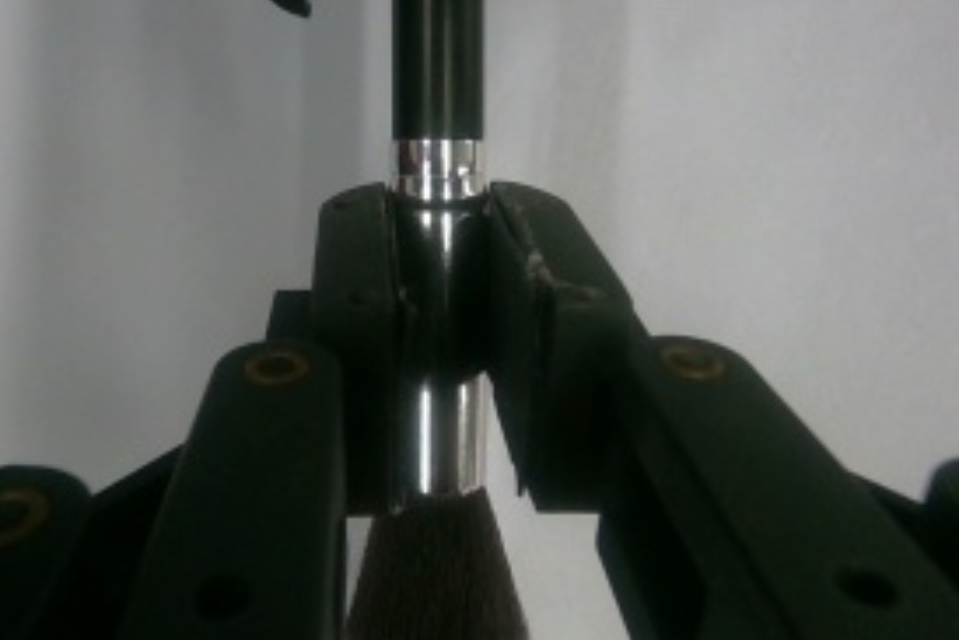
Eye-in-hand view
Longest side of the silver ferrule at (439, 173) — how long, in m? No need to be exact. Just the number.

0.01

